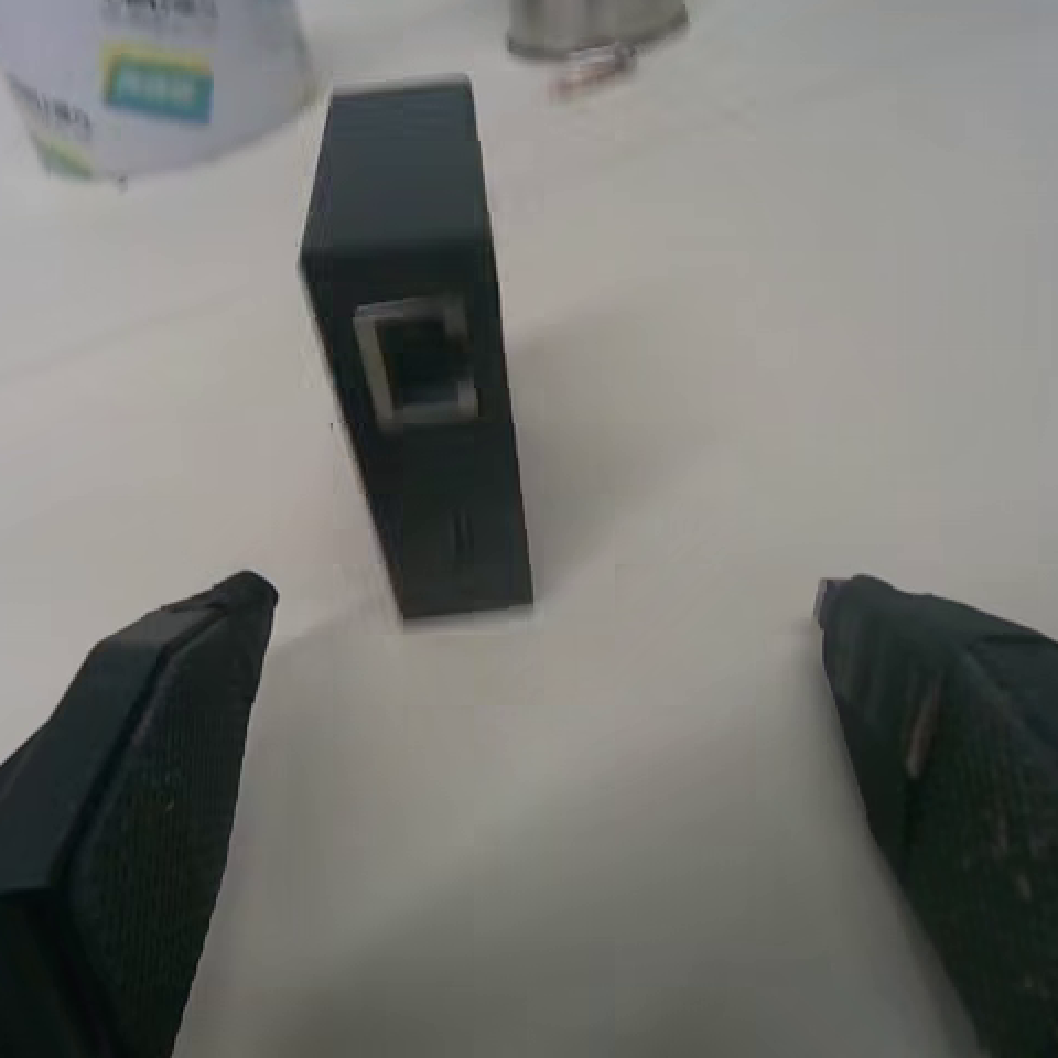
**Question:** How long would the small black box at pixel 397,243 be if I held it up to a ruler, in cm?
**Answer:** I'd say 6.9 cm.

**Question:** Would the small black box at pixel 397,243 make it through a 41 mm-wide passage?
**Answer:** Yes

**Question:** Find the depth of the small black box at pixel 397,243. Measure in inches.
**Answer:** Maybe 3.4 in.

